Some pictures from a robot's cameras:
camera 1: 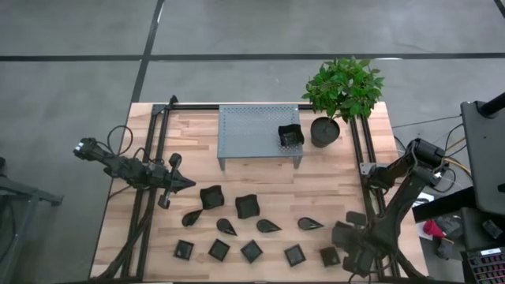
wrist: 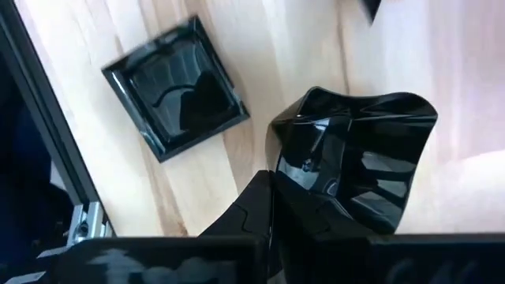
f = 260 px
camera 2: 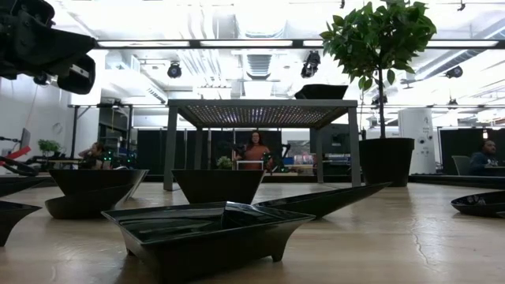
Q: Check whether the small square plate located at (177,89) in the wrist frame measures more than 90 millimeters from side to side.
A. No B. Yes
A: A
